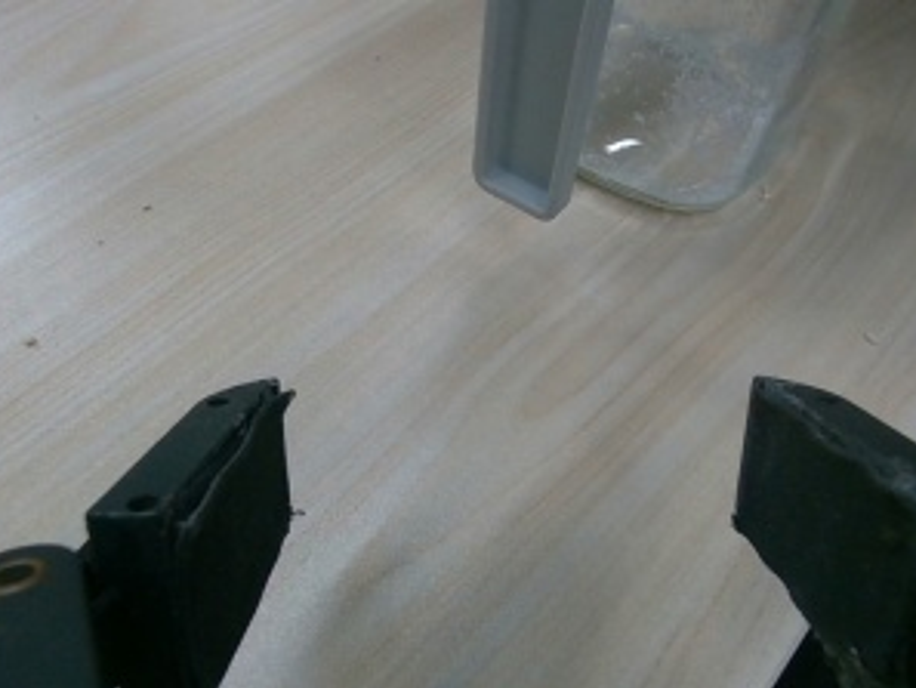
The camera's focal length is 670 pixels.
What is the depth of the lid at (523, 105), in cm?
13.0
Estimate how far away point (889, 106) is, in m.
0.20
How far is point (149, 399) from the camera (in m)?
0.14
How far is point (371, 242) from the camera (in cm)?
16.7
